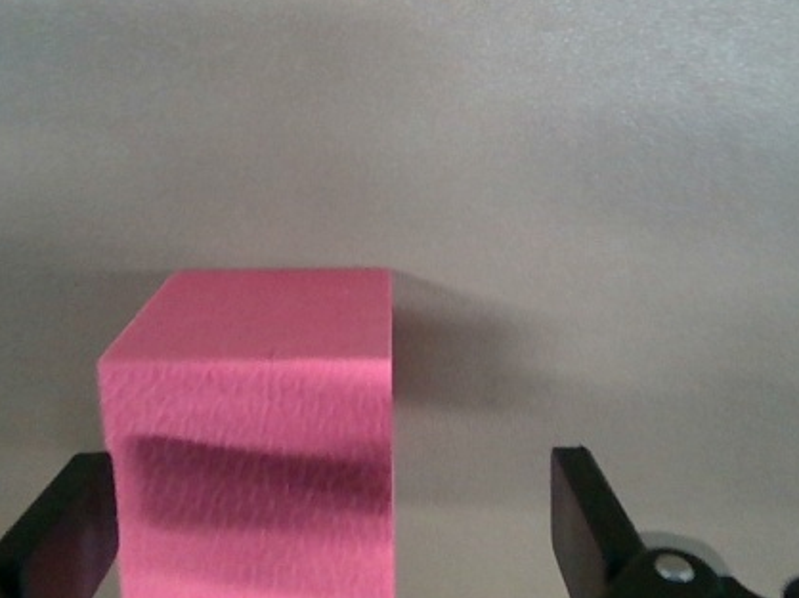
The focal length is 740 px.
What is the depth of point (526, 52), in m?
0.19
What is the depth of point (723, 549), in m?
0.22
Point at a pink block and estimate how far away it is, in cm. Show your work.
Position in the image: (247, 386)
Opposite edges: (108, 443), (391, 440)
Span in pixels = √((391 - 108)² + (443 - 440)²) = 283 px
True span ≈ 5.7 cm
Depth = focal length · true span / span in pixels = 740 · 5.7 / 283 = 14.9 cm
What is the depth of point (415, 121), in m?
0.19
